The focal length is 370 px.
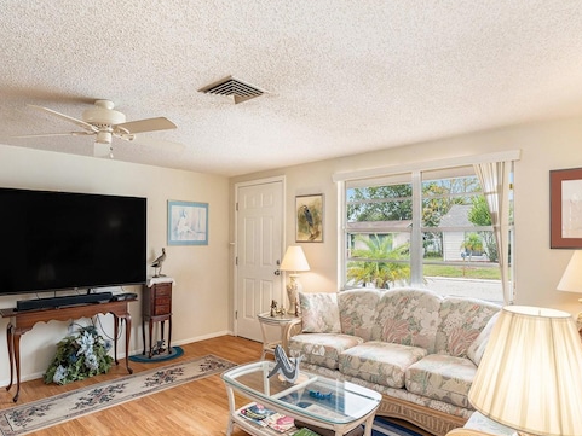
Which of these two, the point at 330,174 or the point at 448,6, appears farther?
the point at 330,174

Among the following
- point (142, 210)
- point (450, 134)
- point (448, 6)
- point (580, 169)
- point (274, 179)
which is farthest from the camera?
point (274, 179)

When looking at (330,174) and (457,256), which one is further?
(330,174)

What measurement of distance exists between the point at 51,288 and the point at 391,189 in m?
3.59

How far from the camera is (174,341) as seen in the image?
482 cm

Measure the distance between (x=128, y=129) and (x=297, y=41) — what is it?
133cm

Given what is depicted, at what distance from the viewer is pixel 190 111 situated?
8.99 feet

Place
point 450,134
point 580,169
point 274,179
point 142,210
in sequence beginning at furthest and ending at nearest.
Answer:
point 274,179 → point 142,210 → point 450,134 → point 580,169

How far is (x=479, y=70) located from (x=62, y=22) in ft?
7.02

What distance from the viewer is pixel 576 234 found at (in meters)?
2.94

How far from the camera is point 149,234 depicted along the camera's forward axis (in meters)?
4.62

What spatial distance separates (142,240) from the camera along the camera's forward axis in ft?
13.6

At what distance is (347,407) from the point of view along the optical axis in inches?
88.8

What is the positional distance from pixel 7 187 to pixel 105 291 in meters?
1.45

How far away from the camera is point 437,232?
3710 millimetres

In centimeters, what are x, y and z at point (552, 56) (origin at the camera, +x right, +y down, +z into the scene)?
(134, -83, 205)

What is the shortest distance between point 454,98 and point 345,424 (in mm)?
2198

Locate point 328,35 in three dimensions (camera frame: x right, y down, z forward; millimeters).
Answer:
(169, -847, 1793)

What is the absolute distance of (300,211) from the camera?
4.71 metres

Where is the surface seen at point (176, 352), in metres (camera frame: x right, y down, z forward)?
(-1.46, 1.70, 4.48)

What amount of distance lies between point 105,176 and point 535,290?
176 inches

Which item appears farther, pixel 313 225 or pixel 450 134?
pixel 313 225

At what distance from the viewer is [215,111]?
108 inches
